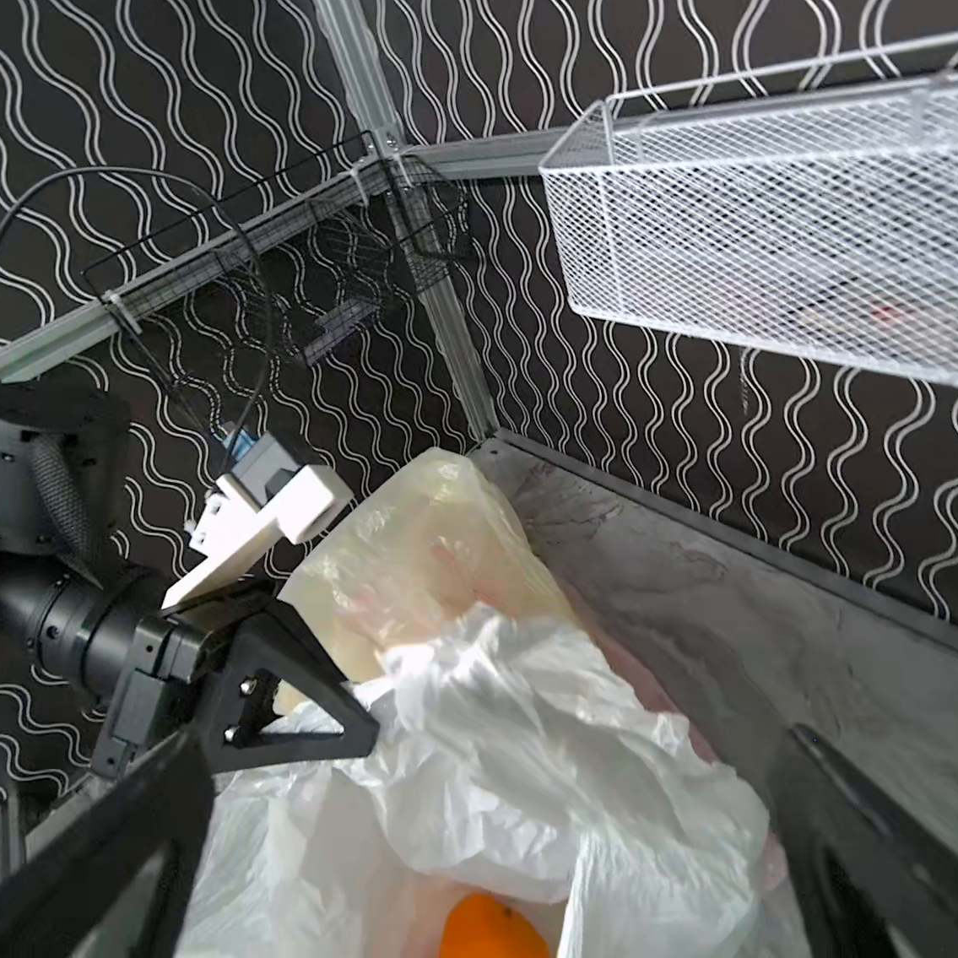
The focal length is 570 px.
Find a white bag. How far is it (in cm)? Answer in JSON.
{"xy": [530, 791], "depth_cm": 24.5}
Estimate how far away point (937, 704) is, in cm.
44.7
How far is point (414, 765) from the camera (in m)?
0.26
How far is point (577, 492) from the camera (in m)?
0.75
